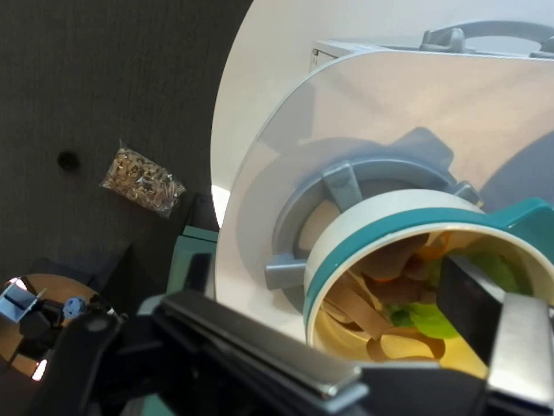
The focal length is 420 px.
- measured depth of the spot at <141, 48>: 1.336 m
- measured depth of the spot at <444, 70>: 0.242 m
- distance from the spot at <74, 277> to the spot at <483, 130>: 1.717 m
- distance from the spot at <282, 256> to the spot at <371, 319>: 0.067 m
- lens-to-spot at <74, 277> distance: 1.656 m
